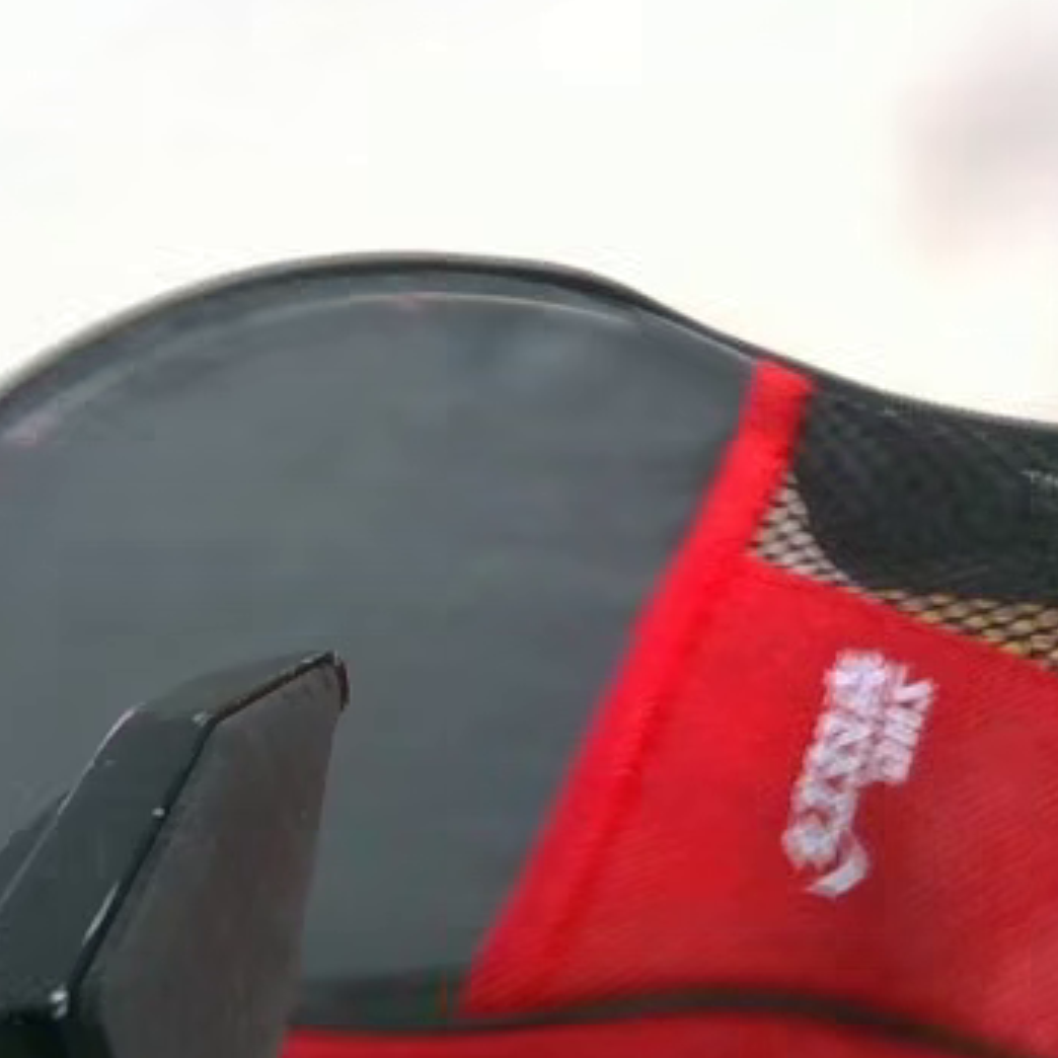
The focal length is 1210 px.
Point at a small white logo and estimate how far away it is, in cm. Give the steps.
Position in the image: (846, 758)
Opposite edges: (803, 760), (894, 786)
Size in pixels = sqrt((894 - 803)^2 + (786 - 760)^2) = 95 px
Physical size ≈ 1.3 cm
Depth = focal length * physical size / size in pixels = 1210 * 1.3 / 95 = 16.6 cm
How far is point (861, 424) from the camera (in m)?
0.218
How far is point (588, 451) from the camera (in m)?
0.228
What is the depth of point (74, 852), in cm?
6.6
